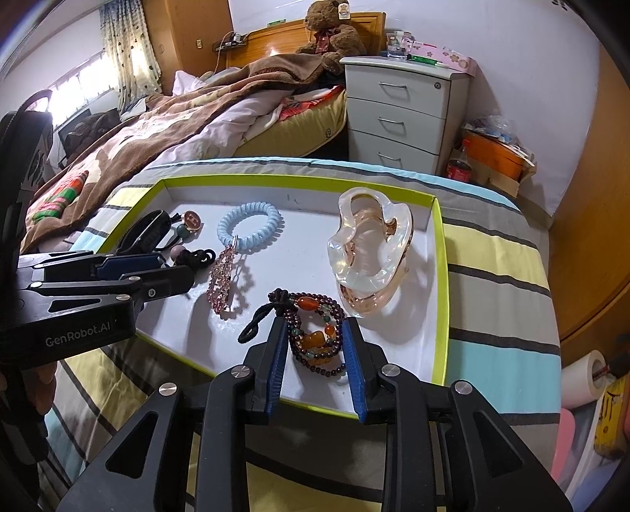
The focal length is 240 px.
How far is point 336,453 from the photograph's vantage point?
9.3 cm

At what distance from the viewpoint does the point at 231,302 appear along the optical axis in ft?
0.507

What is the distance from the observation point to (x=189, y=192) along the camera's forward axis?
9.08 inches

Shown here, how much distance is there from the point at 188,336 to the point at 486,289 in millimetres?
212

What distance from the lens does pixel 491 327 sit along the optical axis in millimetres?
125

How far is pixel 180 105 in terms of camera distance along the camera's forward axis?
969mm

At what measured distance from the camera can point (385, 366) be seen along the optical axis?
0.079 m

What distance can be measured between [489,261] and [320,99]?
887 mm

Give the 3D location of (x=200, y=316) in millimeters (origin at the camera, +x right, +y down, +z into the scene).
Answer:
(-78, 41, 149)

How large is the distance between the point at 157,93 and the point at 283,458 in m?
2.939

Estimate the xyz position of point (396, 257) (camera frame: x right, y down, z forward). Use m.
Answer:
(0.043, 0.000, 0.123)

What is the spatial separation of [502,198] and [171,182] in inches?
14.72

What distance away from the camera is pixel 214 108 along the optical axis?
27.38 inches

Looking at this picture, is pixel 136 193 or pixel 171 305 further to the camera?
pixel 136 193

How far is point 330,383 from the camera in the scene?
118mm

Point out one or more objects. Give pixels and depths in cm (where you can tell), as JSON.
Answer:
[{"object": "brown blanket", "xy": [188, 114], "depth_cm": 83.7}, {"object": "dark bead bracelet", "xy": [315, 335]}, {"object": "teddy bear", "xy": [335, 27]}]

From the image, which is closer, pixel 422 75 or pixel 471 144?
pixel 422 75
